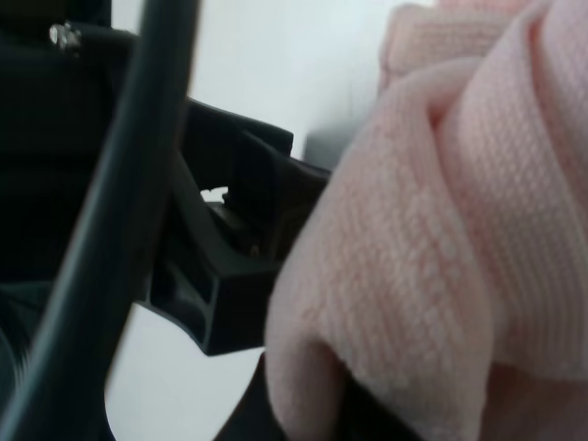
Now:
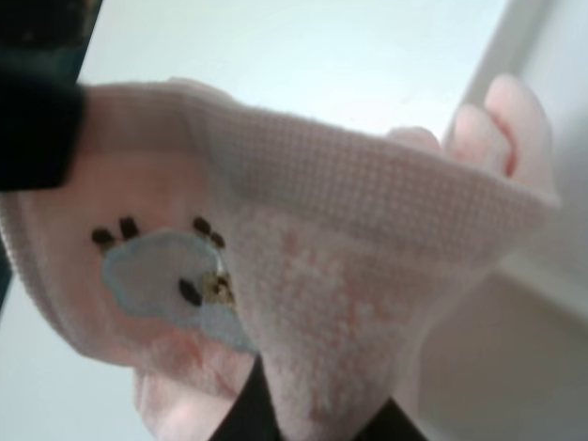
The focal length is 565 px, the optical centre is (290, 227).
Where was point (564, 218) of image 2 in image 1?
out of view
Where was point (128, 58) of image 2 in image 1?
out of view
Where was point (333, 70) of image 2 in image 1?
out of view
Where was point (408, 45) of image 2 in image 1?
out of view
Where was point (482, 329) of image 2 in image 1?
out of view
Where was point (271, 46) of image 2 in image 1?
out of view
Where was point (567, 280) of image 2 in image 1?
out of view
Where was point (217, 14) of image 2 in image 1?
out of view
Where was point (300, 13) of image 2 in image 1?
out of view
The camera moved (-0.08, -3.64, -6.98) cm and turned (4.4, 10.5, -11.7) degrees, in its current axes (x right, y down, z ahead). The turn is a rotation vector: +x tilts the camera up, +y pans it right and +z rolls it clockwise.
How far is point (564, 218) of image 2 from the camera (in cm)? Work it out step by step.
Match in image 1: out of view, so can't triangulate
Depth ≈ 19.2 cm
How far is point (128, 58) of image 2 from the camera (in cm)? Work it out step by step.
Match in image 1: out of view, so can't triangulate
Depth ≈ 45.9 cm
